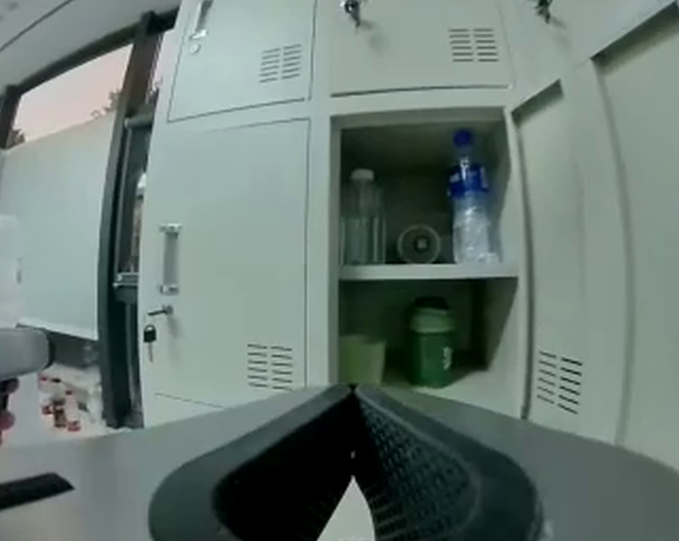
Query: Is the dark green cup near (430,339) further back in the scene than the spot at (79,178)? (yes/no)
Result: no
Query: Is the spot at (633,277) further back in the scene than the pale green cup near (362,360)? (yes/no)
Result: no
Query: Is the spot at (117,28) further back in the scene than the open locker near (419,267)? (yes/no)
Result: yes
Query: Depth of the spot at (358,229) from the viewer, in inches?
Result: 21.5 inches
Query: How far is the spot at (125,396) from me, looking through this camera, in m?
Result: 1.373 meters
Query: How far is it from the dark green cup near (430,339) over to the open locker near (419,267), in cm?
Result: 15.3 centimeters
